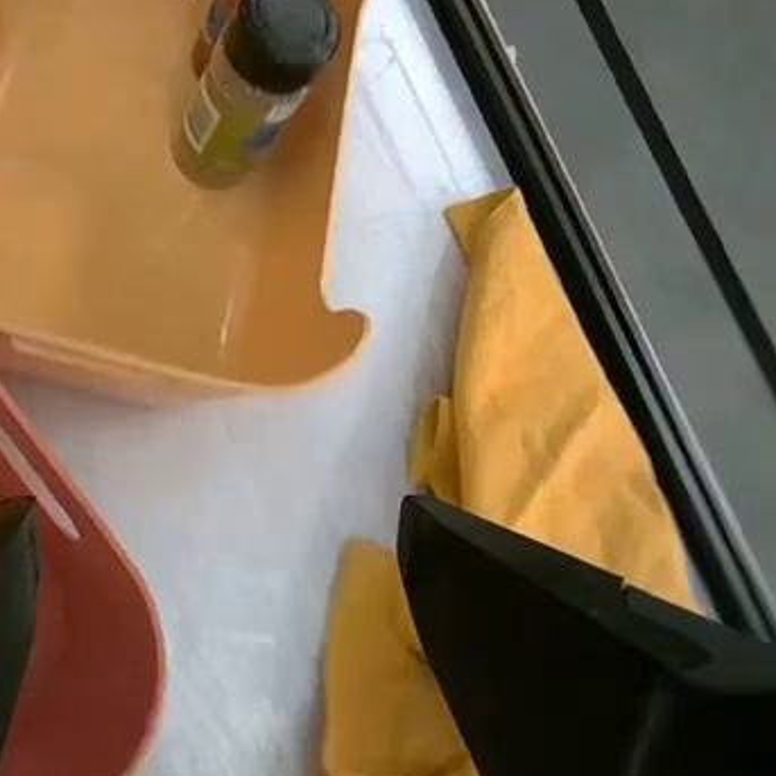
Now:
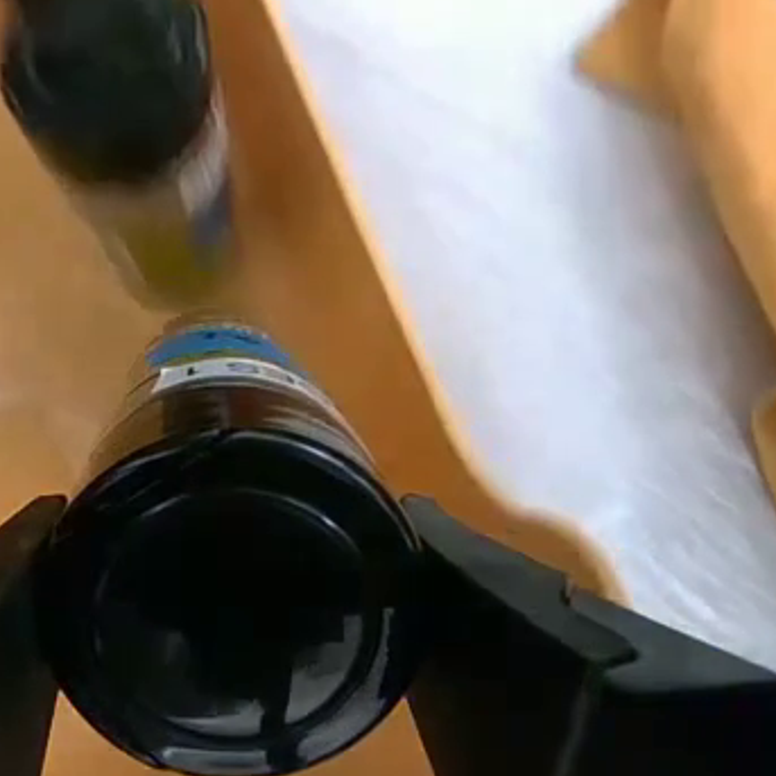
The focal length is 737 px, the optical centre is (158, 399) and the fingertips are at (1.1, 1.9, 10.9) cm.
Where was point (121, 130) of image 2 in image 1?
[268, 49]
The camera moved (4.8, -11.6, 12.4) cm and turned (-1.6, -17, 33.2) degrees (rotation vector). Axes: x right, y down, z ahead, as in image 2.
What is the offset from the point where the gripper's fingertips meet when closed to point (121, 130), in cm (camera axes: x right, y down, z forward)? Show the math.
In image 1: (268, 49)
Lens distortion: small
With the camera's turn undone = (268, 49) rotated by (1.6, 17, -33.2) degrees = (259, -60)
Disparity in y = -60 − 130 = -190 px
Pixels from centre = -60 − 399 = -459 px
Depth = (focal length × move down − pixels from centre × move ahead) ÷ disparity = (737 × (-11.6) − (-459) × 12.4) ÷ (-190) = (-8549.2 − (-5691.6)) ÷ (-190) = -2857.6 ÷ (-190) = 15.0 cm
Right of the camera = (x − centre x) × depth ÷ focal length = (121 − 158) × 15.0 ÷ 737 = -0.8 cm
Down from the camera = (y − centre y) × depth ÷ focal length = (130 − 399) × 15.0 ÷ 737 = -5.5 cm
Offset = (right, down, depth) − fingertips = (-0.8, -5.5, 15.0) − (1.1, 1.9, 10.9) = (-1.9, -7.4, 4.1) cm
Between the fingers? no
